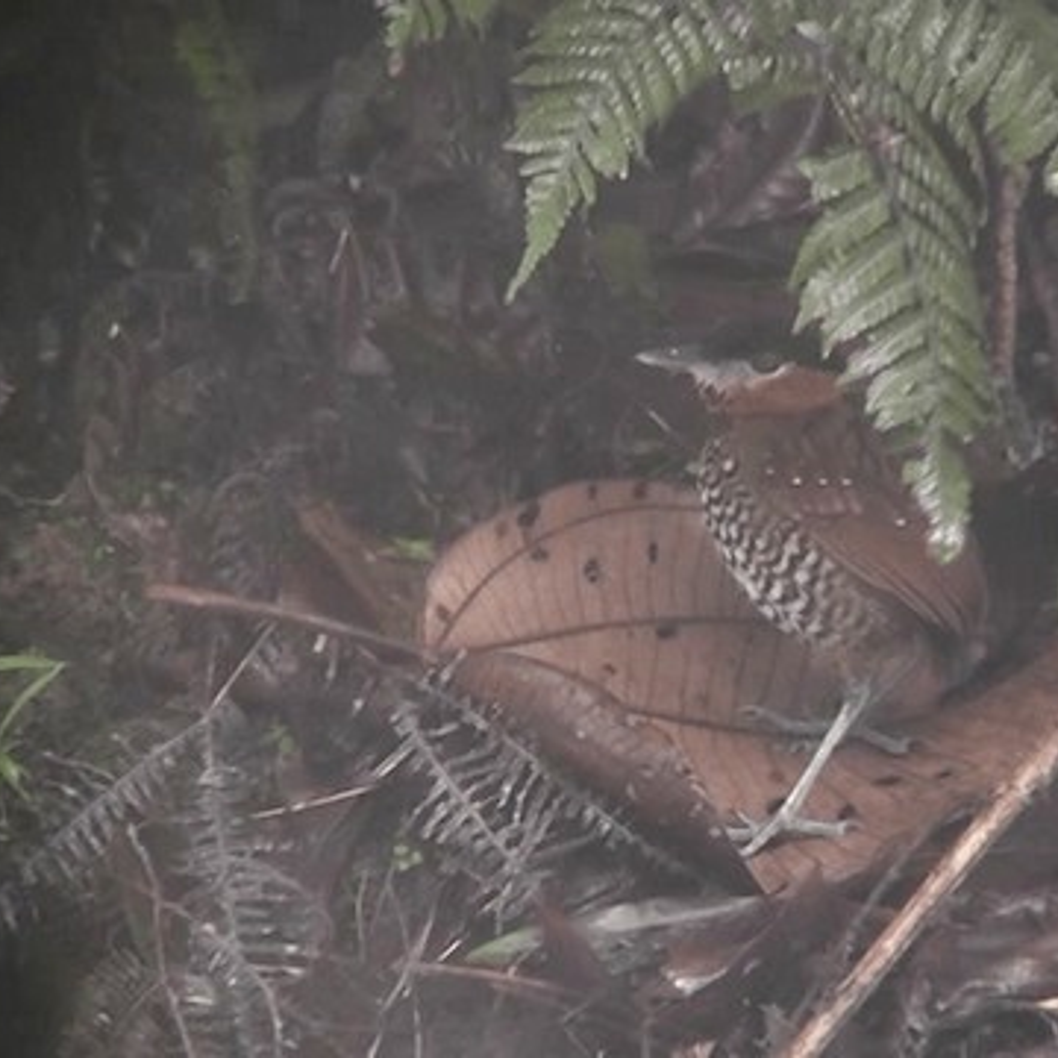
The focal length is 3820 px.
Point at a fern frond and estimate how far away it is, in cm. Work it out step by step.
Location: (900, 304)
Edges: (865, 139), (953, 551)
Size in the image = sqrt((953 - 865)^2 + (551 - 139)^2) = 421 px
Real size: about 11.5 cm
Distance from the camera = focal length * real size / size in the image = 3820 * 11.5 / 421 = 104.3 cm
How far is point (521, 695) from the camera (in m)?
1.078
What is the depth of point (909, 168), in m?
1.050
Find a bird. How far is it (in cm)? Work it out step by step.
Location: (827, 553)
Edges: (745, 360), (844, 830)
Size in the image = sqrt((844 - 745)^2 + (830 - 360)^2) = 480 px
Real size: about 13.6 cm
Distance from the camera = focal length * real size / size in the image = 3820 * 13.6 / 480 = 108.2 cm
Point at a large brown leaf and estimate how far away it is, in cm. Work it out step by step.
Location: (709, 665)
Edges: (456, 542), (974, 800)
Size in the image = sqrt((974 - 456)^2 + (800 - 542)^2) = 579 px
Real size: about 16.4 cm
Distance from the camera = focal length * real size / size in the image = 3820 * 16.4 / 579 = 108.2 cm
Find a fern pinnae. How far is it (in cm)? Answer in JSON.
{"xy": [63, 853], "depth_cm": 108.9}
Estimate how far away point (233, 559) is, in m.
1.082
